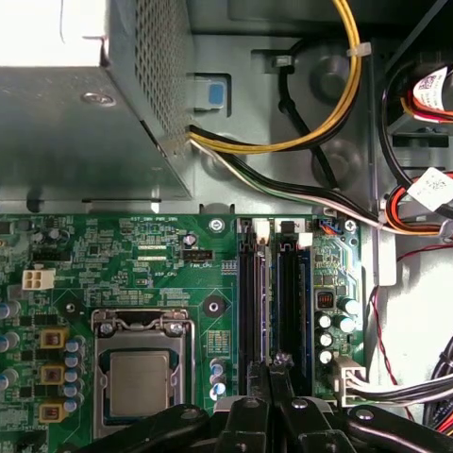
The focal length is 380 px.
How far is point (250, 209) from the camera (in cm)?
21.3
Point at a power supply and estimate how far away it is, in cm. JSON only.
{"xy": [40, 124], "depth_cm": 8.8}
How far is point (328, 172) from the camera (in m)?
0.214
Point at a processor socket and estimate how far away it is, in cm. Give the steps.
Location: (138, 382)
Endpoints: (93, 374), (194, 372)
Apparent span = sqrt((194 - 93)^2 + (374 - 372)^2) = 101 px
Real span ≈ 5.1 cm
Distance = focal length * real span / apparent span = 380 * 5.1 / 101 = 19.2 cm
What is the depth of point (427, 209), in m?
0.169
